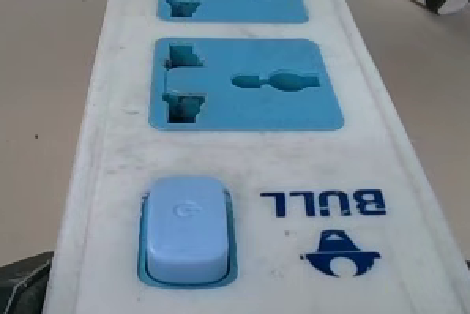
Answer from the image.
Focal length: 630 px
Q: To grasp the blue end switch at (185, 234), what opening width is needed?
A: 10 mm.
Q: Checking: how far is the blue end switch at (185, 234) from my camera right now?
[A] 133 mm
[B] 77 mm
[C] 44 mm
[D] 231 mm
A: B
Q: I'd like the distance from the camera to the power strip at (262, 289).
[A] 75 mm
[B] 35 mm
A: A
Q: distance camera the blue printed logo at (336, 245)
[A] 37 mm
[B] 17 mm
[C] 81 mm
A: C
